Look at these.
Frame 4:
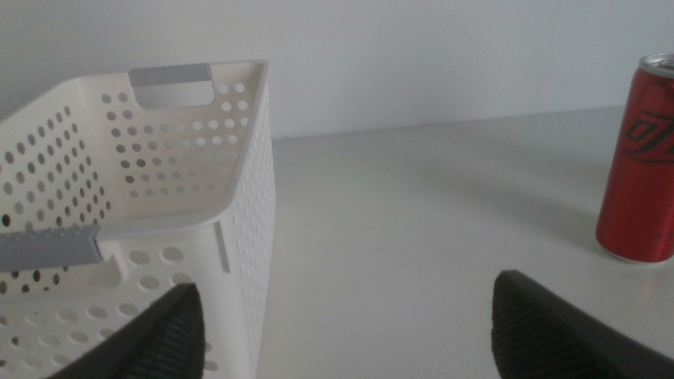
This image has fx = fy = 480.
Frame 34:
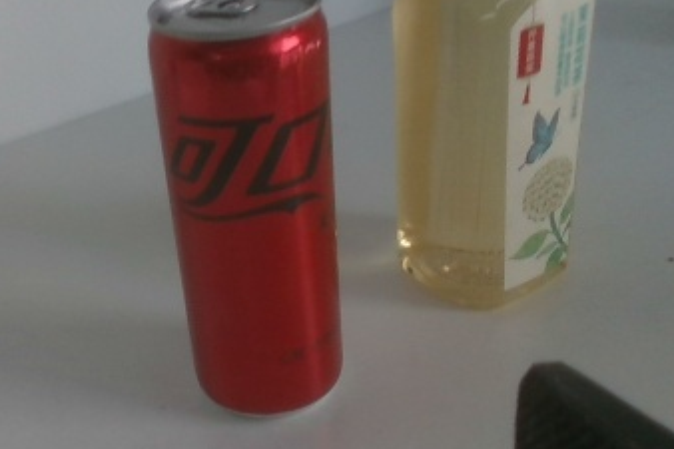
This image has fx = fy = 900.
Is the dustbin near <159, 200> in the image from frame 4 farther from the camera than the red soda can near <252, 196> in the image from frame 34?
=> Yep
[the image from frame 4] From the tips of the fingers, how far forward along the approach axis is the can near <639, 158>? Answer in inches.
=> 8.6 in
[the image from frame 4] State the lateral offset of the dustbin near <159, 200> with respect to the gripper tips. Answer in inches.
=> Left: 7.3 in
